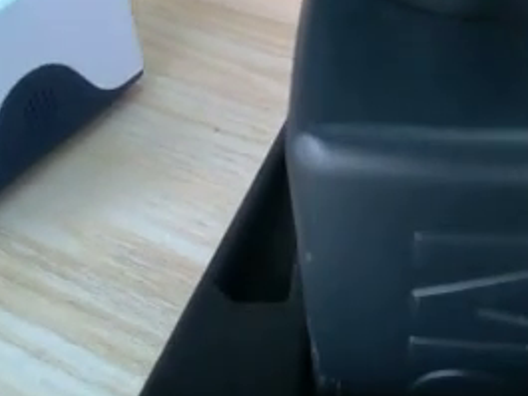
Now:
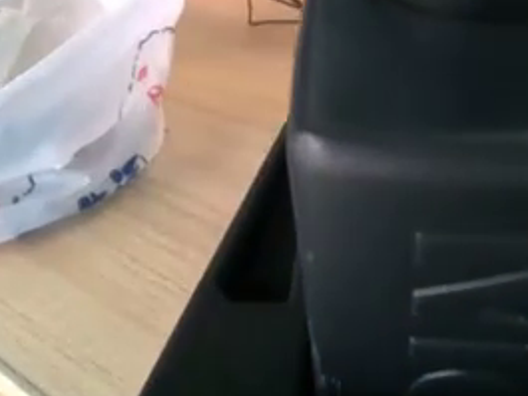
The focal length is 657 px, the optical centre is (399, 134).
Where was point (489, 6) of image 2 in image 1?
on the gripper
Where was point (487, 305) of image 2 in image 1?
on the gripper
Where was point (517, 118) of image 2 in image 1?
on the gripper
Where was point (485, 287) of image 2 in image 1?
on the gripper
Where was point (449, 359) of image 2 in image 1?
on the gripper
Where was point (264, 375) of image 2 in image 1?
on the gripper
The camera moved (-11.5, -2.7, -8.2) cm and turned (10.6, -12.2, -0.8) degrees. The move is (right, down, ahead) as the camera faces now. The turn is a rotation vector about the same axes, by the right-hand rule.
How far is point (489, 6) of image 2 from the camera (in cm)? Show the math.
Same point in image 1: it moves with the camera, so can't triangulate
Depth ≈ 6.0 cm
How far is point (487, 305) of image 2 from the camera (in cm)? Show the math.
Same point in image 1: it moves with the camera, so can't triangulate
Depth ≈ 6.2 cm
